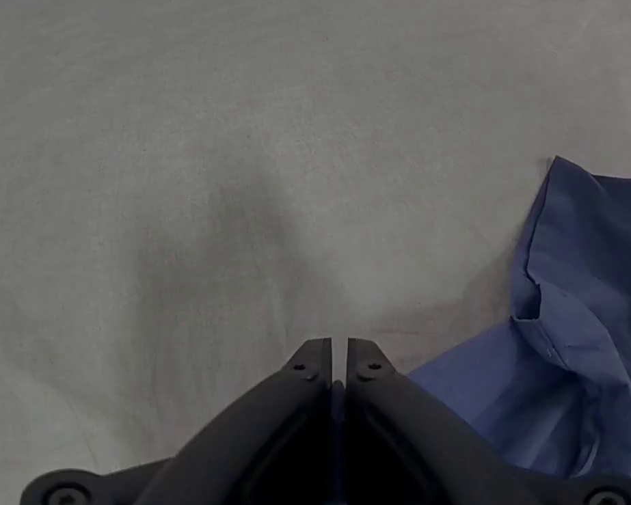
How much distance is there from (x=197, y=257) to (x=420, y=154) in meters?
0.164

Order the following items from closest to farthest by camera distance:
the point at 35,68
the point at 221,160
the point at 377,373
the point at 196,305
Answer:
the point at 377,373 < the point at 196,305 < the point at 221,160 < the point at 35,68

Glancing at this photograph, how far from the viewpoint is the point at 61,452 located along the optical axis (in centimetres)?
17.9

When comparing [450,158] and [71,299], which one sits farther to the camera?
[450,158]

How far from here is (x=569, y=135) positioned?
26.2 centimetres

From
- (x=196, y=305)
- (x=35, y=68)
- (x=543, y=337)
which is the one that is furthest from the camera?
(x=35, y=68)

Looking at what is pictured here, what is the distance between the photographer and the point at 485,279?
0.717ft

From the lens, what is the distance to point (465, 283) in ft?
0.716

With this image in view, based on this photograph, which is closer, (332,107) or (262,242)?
(262,242)

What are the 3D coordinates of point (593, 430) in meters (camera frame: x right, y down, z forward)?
(0.149, 0.108, 0.168)

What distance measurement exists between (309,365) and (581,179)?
0.818ft

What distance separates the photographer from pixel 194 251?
23.1 centimetres

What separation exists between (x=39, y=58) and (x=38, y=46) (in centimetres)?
3.8

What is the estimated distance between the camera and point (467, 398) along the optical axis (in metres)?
0.183

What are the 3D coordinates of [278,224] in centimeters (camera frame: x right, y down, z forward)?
(-2.3, -1.7, 23.8)

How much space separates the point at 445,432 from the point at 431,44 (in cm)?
33.9

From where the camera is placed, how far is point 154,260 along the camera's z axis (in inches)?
9.02

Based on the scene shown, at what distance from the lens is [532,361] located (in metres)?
0.190

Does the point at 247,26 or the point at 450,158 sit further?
the point at 247,26

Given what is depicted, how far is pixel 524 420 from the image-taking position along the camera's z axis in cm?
17.8

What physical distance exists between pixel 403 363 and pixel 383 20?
1.034ft

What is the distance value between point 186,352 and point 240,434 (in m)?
0.146

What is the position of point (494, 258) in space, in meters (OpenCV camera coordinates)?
(0.110, 0.007, 0.224)
